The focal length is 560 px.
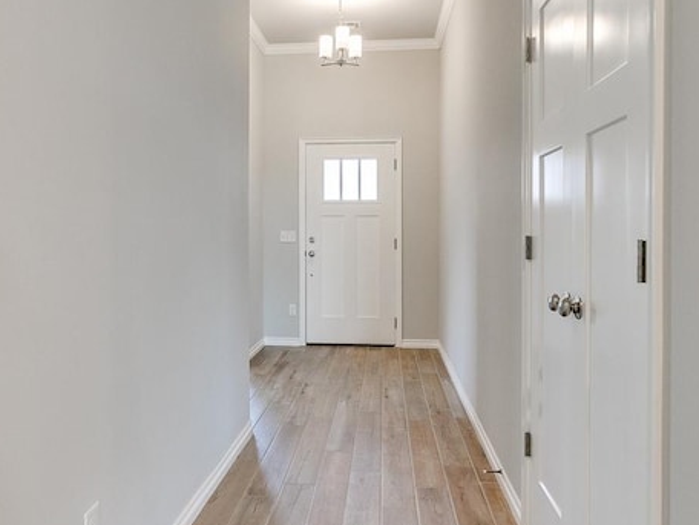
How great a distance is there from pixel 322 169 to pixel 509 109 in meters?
3.23

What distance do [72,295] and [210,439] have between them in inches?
49.9

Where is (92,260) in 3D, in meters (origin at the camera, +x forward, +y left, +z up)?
(1.37, 0.65, 0.01)

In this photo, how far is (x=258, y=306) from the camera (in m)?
5.20

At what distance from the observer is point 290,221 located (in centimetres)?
544

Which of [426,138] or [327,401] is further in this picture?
[426,138]

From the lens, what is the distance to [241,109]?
2.86 metres

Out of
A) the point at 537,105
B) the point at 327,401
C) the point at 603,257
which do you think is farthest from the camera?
the point at 327,401

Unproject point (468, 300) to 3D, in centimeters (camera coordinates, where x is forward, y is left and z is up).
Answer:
(354, -74, -23)

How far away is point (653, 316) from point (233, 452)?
6.96ft

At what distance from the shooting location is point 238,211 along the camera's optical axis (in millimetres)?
2799

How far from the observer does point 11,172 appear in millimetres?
1047

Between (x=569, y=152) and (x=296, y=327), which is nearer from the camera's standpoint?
(x=569, y=152)

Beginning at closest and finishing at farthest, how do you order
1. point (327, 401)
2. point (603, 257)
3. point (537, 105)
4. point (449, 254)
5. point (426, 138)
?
point (603, 257) < point (537, 105) < point (327, 401) < point (449, 254) < point (426, 138)

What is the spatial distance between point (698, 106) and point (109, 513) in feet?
5.29

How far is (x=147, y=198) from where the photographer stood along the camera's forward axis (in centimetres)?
170

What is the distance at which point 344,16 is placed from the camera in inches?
184

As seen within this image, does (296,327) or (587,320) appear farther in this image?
(296,327)

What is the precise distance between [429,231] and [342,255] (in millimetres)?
872

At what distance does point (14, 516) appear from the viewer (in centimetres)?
107

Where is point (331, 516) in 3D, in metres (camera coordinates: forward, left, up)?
(2.16, 0.07, -0.98)

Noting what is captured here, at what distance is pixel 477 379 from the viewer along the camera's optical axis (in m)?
3.15

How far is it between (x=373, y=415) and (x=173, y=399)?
1702 mm
